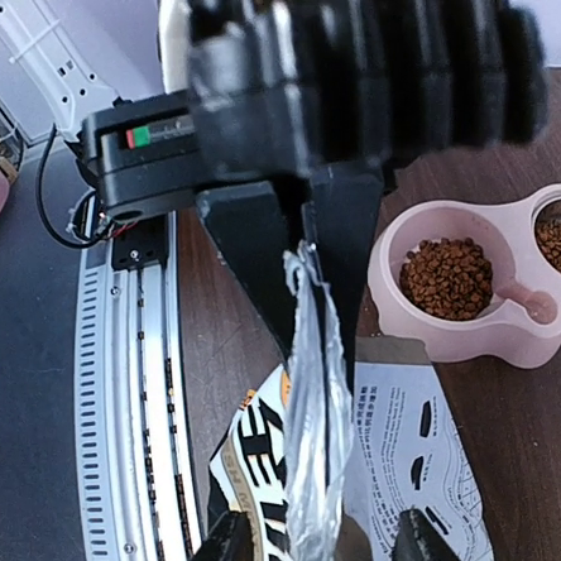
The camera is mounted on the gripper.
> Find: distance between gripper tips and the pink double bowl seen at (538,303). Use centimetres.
about 34.1 centimetres
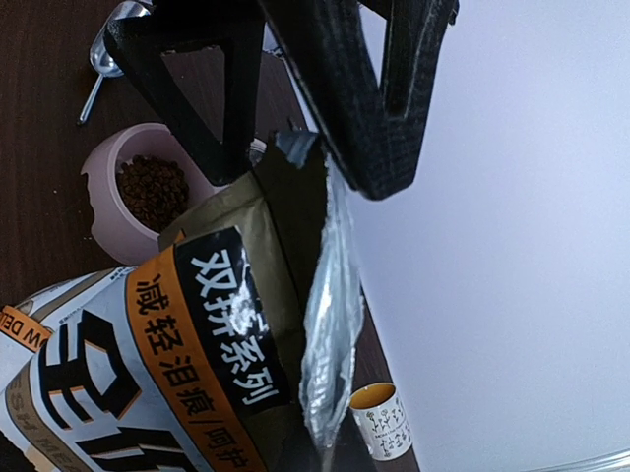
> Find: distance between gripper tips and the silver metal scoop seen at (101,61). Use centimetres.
about 40.2 centimetres
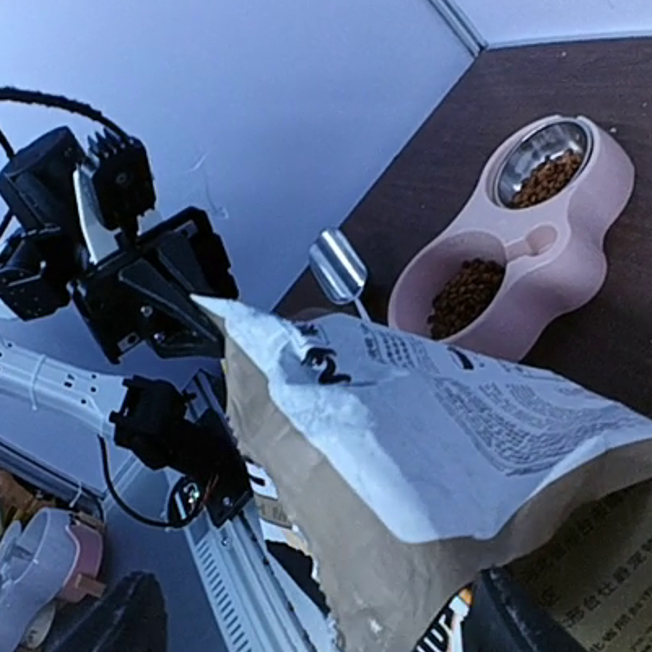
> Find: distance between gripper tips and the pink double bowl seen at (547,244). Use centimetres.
about 42.2 centimetres
